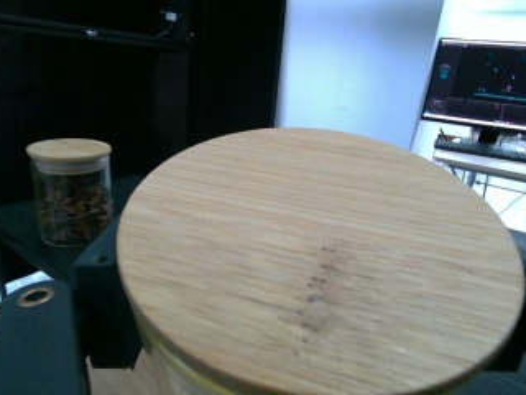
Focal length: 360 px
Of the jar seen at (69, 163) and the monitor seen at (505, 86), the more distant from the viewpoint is the monitor.
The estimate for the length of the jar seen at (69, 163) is 97 millimeters.
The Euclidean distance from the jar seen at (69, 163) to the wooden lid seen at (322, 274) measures 291 millimeters.
